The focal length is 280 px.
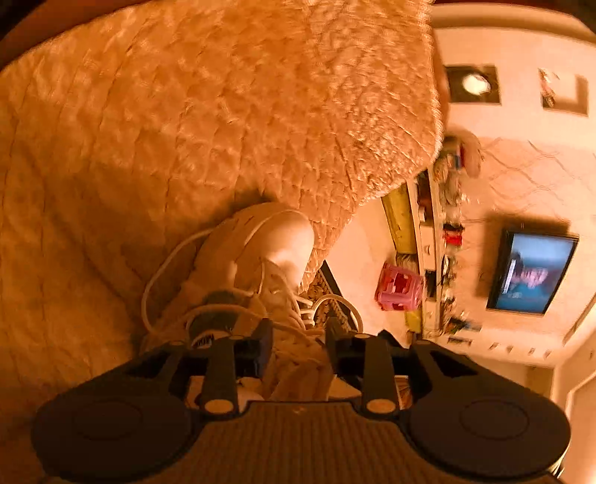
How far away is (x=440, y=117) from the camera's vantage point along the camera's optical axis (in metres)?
0.57

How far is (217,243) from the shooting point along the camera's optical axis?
0.919 ft

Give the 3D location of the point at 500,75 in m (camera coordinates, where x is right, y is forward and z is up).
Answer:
(1.113, 0.990, 1.032)

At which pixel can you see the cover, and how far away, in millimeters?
(186, 112), 245 millimeters

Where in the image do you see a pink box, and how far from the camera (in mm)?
(399, 290), 1856 mm

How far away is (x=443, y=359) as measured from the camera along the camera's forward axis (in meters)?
0.08

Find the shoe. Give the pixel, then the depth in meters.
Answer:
(253, 268), 0.262 meters

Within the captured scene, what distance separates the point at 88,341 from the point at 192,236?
0.15 metres

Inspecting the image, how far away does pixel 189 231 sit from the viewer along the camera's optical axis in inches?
10.78

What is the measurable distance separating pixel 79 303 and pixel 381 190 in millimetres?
654

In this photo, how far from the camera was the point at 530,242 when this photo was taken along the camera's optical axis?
5.197 ft

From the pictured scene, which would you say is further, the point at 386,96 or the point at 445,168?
the point at 445,168

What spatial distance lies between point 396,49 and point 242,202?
17.49 inches

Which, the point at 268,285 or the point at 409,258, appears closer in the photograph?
the point at 268,285

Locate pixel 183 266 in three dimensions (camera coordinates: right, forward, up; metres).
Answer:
(-0.125, 0.271, -0.008)

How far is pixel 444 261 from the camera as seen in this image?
2.06m

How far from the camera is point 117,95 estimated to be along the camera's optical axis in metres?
0.18

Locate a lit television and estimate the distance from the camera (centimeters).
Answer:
(533, 272), 173.2 centimeters

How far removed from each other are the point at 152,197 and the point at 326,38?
0.43 meters

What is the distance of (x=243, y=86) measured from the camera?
29.8 cm
